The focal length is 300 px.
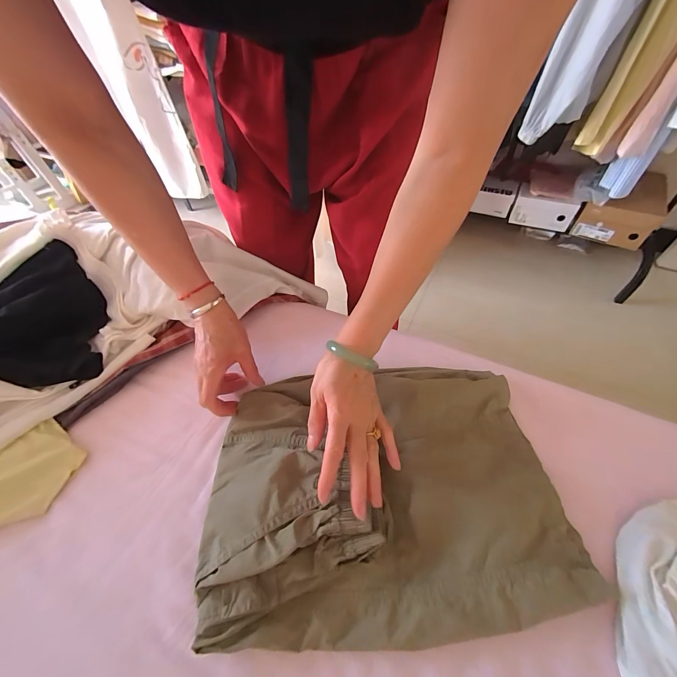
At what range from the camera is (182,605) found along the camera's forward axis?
0.985 feet

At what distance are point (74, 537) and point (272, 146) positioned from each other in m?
0.550

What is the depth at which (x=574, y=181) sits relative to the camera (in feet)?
3.375

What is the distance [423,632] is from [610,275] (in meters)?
1.447

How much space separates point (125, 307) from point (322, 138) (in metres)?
0.394

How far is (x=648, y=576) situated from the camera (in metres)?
0.274

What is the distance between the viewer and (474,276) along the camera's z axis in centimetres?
153.5

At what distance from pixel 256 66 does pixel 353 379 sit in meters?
0.397

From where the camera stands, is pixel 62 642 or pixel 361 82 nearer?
pixel 62 642

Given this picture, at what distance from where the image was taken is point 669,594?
26.4 centimetres

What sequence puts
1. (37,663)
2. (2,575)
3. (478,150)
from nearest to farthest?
(478,150), (37,663), (2,575)

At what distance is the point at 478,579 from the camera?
0.928 feet

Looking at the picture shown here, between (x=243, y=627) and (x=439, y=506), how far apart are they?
21.6 centimetres

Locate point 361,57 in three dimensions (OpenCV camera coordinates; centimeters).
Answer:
(2.8, -34.2, 36.9)

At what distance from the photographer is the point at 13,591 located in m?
0.306

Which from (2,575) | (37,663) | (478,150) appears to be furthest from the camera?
(2,575)

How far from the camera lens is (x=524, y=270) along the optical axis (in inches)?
57.27

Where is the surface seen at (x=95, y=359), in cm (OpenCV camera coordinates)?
(-36.3, 3.1, 45.2)

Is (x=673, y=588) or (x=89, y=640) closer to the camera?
(x=673, y=588)

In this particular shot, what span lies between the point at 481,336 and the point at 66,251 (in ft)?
5.074

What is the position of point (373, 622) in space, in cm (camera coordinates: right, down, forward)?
(3.1, 25.6, 27.3)

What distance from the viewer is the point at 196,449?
1.301ft

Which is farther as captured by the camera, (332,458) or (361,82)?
(361,82)
